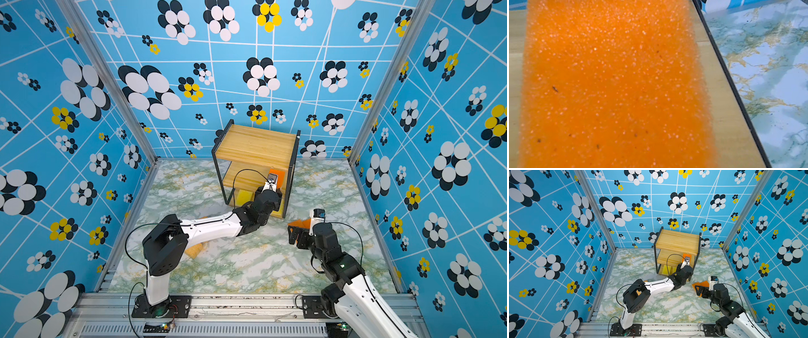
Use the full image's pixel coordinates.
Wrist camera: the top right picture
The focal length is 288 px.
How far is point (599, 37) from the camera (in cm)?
11.0
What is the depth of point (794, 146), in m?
0.334
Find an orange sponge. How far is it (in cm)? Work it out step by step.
Pixel: (615, 111)
Opposite edges: (519, 120), (709, 116)
Size in pixels = √((709 − 519)² + (120 − 116)²) = 190 px
True size ≈ 6.5 cm
Depth = focal length × true size / size in pixels = 288 × 6.5 / 190 = 9.9 cm
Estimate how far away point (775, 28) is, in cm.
48.8
